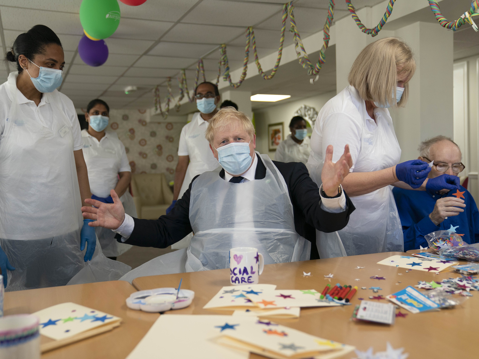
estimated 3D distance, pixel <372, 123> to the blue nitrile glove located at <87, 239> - 1.14 m
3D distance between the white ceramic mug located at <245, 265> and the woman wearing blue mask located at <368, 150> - 0.76 m
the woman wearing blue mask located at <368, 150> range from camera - 2.24 m
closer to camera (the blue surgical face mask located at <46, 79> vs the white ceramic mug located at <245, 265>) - the white ceramic mug
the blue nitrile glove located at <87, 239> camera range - 2.40 m
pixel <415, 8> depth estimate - 3.34 m
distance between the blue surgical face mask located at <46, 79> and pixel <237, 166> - 0.77 m
